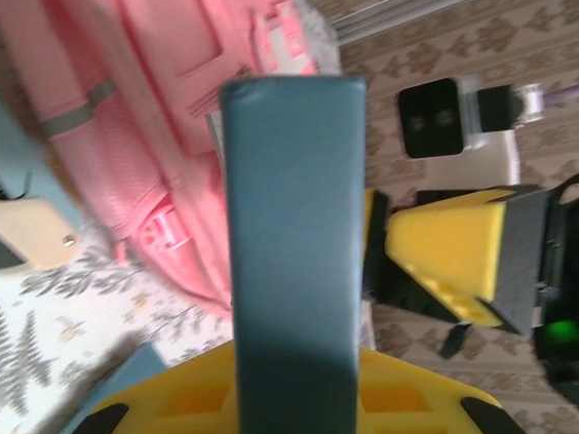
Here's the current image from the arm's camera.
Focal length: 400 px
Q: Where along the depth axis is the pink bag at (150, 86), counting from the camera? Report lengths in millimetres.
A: approximately 259 millimetres
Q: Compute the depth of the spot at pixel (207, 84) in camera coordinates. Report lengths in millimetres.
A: approximately 310 millimetres
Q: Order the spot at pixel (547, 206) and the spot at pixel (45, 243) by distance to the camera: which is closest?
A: the spot at pixel (547, 206)
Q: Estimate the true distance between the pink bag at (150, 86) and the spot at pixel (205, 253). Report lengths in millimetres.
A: approximately 128 millimetres
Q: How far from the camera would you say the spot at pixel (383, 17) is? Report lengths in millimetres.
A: approximately 827 millimetres
